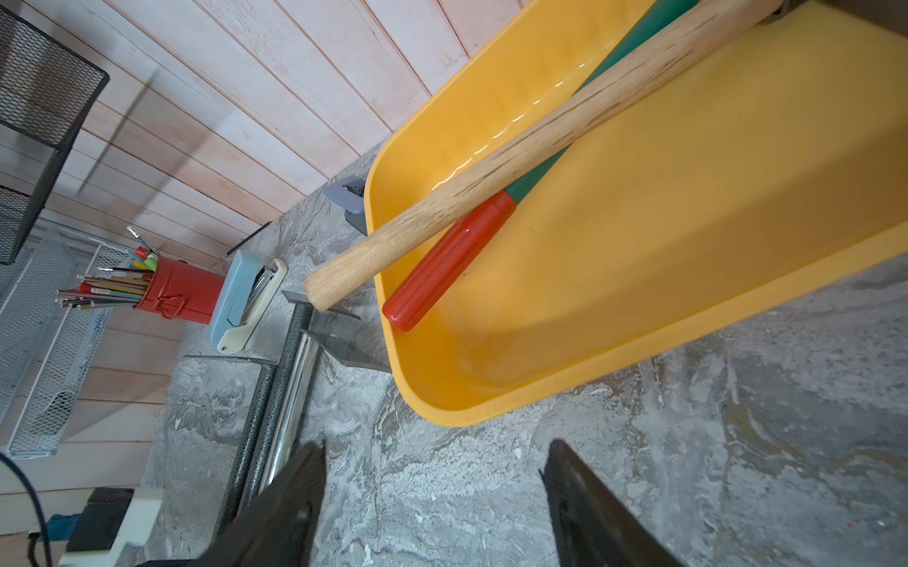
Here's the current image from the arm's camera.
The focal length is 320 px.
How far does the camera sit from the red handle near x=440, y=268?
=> 21.0 centimetres
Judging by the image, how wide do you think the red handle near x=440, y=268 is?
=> 2.5 centimetres
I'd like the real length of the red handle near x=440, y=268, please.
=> 11.1 centimetres
